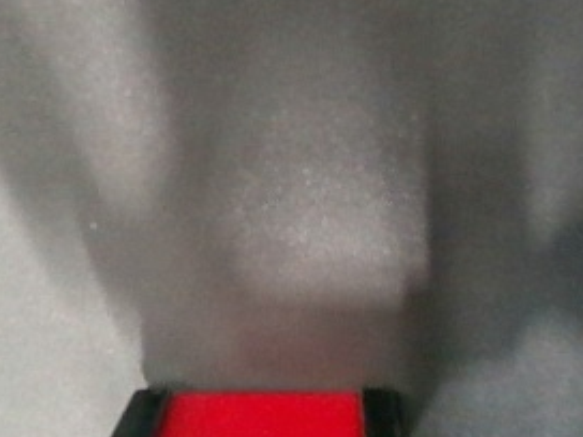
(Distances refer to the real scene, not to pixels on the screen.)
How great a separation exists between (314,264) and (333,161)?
0.02 m

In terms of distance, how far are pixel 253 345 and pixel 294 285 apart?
0.052 feet

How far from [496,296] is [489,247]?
10mm

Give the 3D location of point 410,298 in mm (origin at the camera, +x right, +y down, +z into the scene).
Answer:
(20, 13, 140)

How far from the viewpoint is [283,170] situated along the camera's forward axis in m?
0.13

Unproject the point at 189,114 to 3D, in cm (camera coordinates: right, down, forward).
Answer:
(-1.5, -1.6, 12.4)

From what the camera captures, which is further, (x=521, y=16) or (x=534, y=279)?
(x=534, y=279)

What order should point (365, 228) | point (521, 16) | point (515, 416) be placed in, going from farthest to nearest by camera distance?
point (515, 416) > point (365, 228) > point (521, 16)

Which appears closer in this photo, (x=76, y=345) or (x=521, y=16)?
(x=521, y=16)

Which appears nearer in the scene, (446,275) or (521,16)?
(521,16)

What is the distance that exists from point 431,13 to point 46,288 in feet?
0.27

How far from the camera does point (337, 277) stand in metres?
0.14

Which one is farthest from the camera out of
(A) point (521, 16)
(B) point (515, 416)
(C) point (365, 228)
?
(B) point (515, 416)

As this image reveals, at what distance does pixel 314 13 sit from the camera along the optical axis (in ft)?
0.37

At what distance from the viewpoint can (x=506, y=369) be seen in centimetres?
14.7

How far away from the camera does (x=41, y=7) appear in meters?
0.12

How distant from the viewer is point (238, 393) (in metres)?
0.16

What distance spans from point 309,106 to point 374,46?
0.01 meters

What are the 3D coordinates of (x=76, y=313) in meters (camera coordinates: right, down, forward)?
(-0.038, 0.017, 0.150)

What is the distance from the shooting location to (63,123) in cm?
12.7

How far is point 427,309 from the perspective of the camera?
5.55 inches

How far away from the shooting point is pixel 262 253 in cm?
13.7
